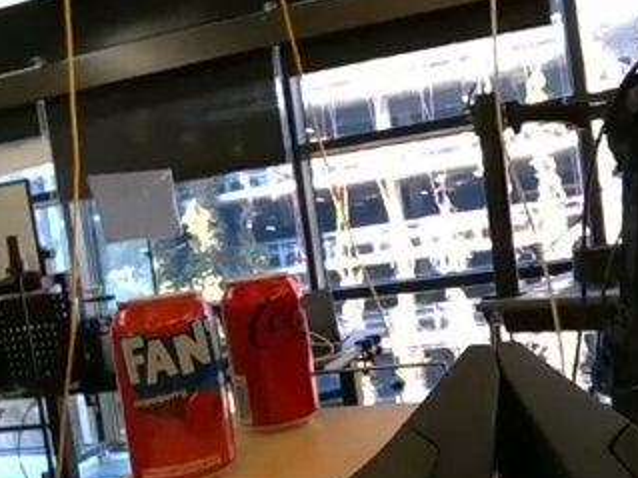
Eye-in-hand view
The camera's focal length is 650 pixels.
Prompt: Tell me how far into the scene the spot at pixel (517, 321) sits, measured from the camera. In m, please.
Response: Depth: 1.16 m.

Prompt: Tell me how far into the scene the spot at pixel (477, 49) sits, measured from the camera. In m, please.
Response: Depth: 3.14 m.

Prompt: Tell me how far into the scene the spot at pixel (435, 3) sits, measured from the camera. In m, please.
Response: Depth: 3.11 m.

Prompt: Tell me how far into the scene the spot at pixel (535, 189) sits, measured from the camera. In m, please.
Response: Depth: 3.08 m.

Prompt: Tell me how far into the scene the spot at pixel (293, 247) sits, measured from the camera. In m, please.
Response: Depth: 3.46 m.

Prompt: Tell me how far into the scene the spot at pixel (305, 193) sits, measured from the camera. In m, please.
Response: Depth: 3.43 m.

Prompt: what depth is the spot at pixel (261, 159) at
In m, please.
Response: 3.49 m or so.

